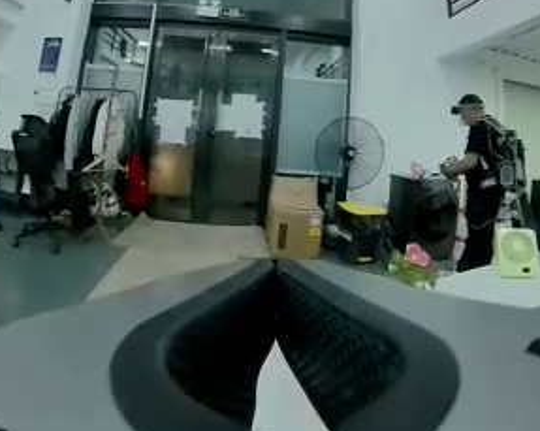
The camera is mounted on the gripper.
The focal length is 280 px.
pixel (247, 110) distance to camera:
362.8 cm
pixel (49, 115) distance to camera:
312.4 cm
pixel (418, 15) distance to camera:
316.1 cm
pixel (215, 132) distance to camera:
368.0 cm
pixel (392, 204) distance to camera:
336.5 cm
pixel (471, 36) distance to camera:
265.1 cm
